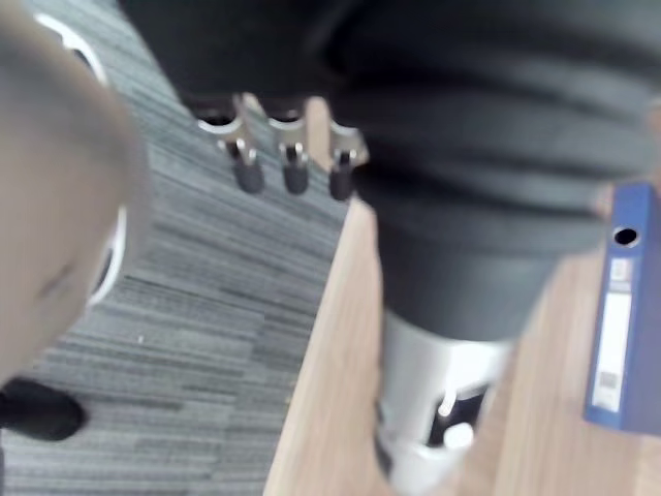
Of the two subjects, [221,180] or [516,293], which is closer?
[516,293]

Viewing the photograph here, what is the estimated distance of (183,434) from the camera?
1.790 feet

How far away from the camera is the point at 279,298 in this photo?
640 millimetres

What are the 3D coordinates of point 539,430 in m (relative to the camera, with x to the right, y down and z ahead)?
(0.205, 0.178, 0.319)

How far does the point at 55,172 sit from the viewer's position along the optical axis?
10.3 cm

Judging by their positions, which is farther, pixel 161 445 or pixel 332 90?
pixel 161 445

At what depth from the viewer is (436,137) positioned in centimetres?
4.5

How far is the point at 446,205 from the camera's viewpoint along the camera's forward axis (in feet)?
0.168

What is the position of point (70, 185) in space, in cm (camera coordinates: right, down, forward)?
(-9.5, -2.5, 11.1)

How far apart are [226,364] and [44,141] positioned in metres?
0.555

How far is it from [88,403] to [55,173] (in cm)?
54.0

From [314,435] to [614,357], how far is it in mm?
472

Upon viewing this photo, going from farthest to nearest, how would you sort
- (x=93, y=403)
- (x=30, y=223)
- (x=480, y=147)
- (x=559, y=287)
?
(x=93, y=403)
(x=559, y=287)
(x=30, y=223)
(x=480, y=147)

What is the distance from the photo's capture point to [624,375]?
34.9cm

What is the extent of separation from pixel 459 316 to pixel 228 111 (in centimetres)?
9.3

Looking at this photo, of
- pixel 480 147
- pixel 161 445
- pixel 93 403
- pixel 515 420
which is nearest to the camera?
pixel 480 147

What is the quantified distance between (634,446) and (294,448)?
546mm

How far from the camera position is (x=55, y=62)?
110 millimetres

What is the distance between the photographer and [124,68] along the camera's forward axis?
509mm

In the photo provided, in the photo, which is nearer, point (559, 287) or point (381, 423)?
point (381, 423)

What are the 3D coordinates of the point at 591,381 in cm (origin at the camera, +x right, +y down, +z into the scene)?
(29.9, 14.9, 37.0)

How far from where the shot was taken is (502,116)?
42mm

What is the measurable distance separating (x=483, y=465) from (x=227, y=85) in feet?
1.234
